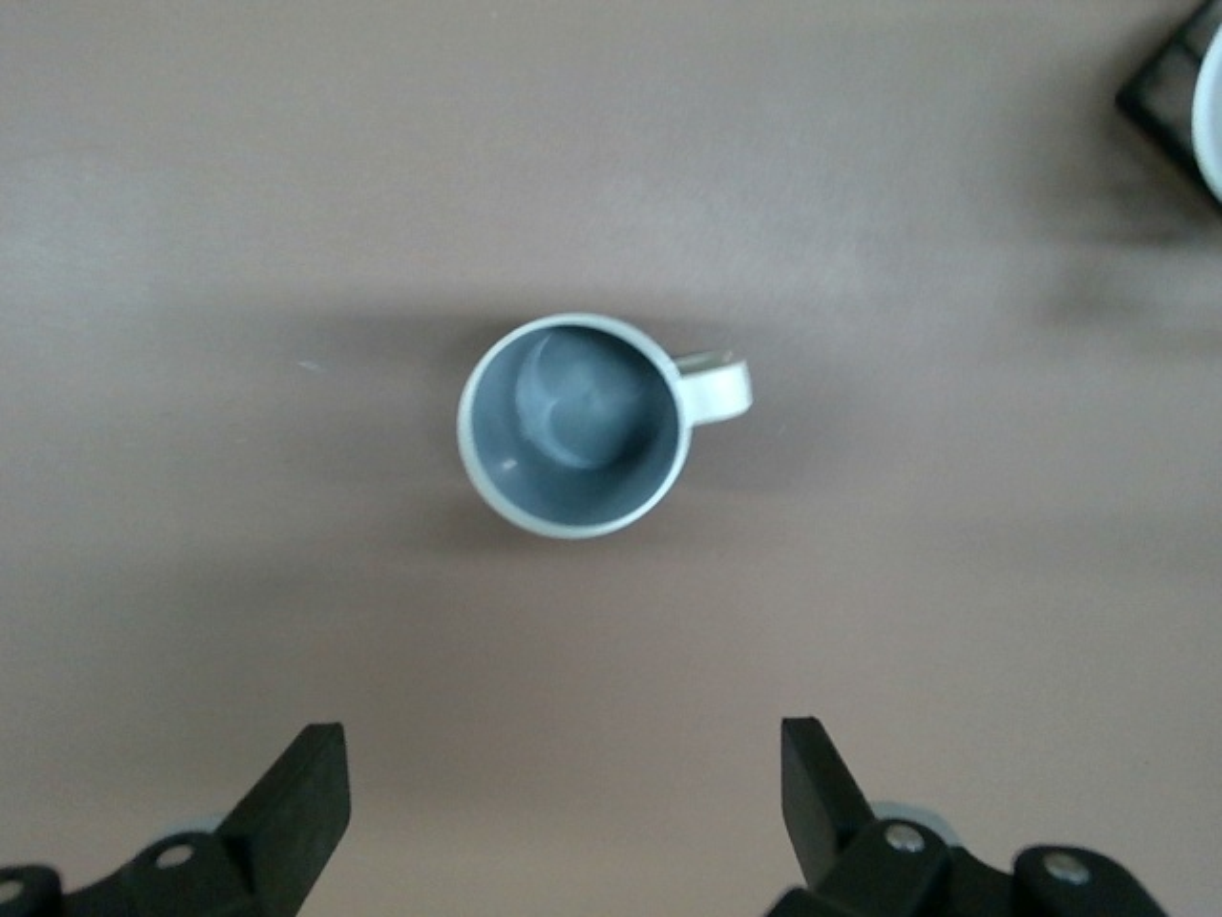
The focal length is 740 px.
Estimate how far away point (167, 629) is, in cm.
39.2
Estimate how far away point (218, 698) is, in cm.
40.0
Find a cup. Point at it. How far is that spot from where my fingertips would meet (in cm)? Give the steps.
Where the fingertips would meet: pixel (567, 730), depth ≈ 16.4 cm
Cup: pixel (579, 415), depth ≈ 35.3 cm
Ahead = object depth − fingertip depth = 35.3 − 16.4 = 18.9 cm
Right of the fingertips ≈ -0.6 cm
Down from the fingertips ≈ -8.2 cm
Straight-line distance = √(ahead² + right² + down²) = √(18.9² + (-0.6)² + (-8.2)²) = 20.6 cm
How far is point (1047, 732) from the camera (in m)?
0.385
